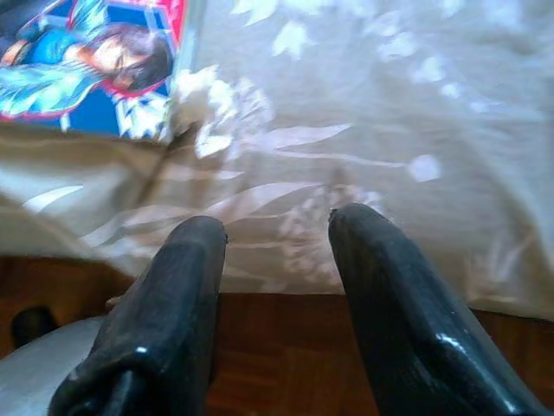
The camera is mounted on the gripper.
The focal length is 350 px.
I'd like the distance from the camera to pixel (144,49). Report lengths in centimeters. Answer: 23.6
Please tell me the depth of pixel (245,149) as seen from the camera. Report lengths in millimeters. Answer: 253
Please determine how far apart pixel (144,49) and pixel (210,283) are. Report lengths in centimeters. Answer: 21.6
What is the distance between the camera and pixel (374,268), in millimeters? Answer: 71
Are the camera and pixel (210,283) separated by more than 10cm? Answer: no
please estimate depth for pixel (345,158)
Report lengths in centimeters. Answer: 25.7
